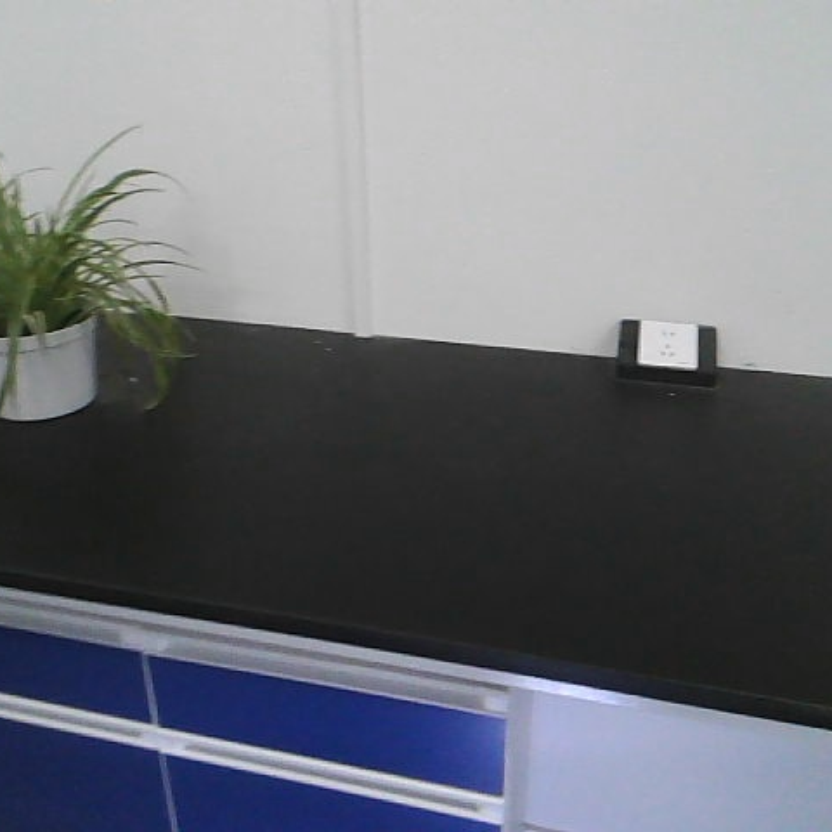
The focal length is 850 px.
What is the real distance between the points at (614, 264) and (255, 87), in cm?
62.3
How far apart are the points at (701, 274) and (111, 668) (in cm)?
98.7
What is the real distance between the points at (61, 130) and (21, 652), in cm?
91.6
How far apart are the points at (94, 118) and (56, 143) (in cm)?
8.9
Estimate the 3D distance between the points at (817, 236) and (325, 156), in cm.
75.2
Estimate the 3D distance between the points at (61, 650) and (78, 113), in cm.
92.5
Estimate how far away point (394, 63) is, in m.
1.27
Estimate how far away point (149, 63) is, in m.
1.36
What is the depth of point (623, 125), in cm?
124.6
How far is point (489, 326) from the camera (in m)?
1.41
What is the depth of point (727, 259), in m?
1.29
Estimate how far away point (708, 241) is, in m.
1.29
